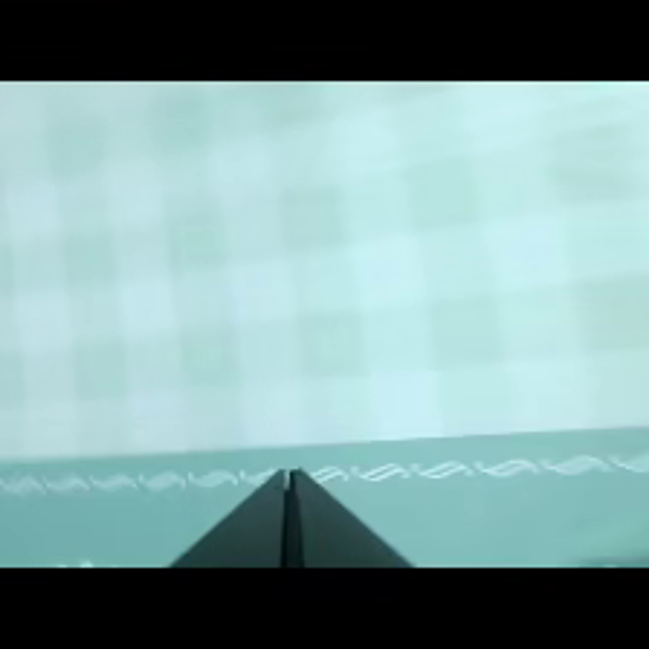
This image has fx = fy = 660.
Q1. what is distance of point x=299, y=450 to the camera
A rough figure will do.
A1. 416 millimetres

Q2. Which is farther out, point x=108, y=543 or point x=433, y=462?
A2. point x=108, y=543

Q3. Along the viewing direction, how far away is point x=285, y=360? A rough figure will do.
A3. 420 millimetres

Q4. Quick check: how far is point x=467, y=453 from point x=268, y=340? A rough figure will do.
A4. 140 millimetres

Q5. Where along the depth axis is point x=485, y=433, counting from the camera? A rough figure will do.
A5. 382 millimetres

